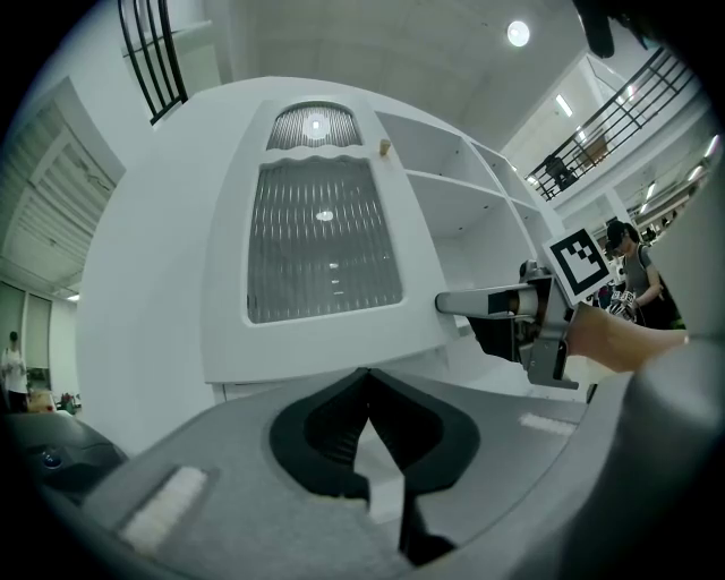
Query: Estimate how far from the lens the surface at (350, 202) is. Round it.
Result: Roughly 23 cm.
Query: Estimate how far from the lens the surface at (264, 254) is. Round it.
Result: Roughly 19 cm.
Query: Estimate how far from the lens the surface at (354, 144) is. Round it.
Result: Roughly 25 cm.
